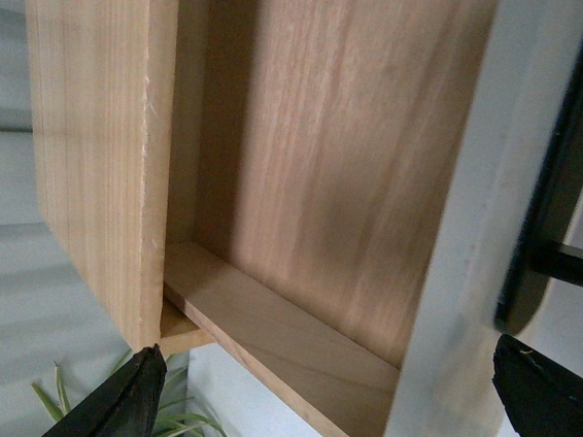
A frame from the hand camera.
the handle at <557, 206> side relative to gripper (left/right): Right.
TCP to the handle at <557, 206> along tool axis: 8mm.
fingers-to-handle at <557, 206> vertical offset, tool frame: 32mm up.
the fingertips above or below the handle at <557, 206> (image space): Below.
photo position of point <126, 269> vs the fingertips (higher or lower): Higher.
